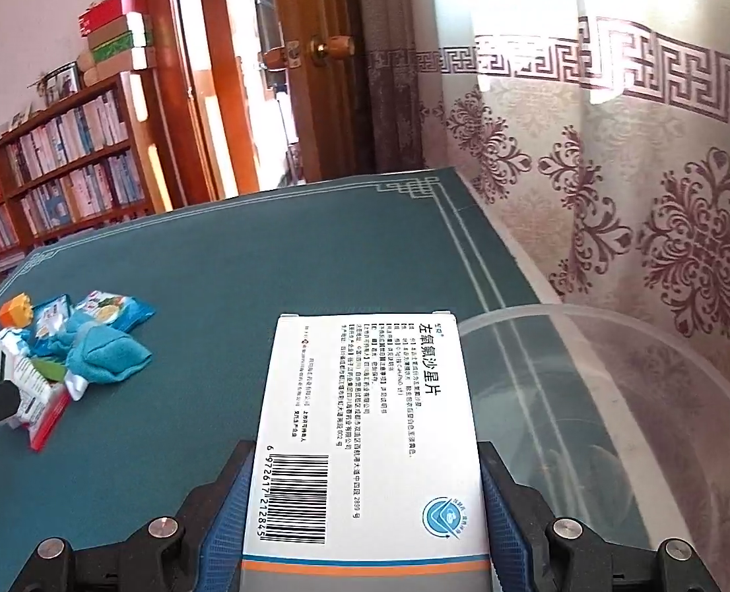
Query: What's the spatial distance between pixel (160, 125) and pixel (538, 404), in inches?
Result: 64.4
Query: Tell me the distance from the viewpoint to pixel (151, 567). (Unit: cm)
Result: 5.6
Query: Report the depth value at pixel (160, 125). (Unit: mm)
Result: 1359
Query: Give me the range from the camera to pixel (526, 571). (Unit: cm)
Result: 6.2
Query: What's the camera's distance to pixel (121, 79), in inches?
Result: 42.7
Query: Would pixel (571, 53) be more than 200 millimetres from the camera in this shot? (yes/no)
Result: Yes
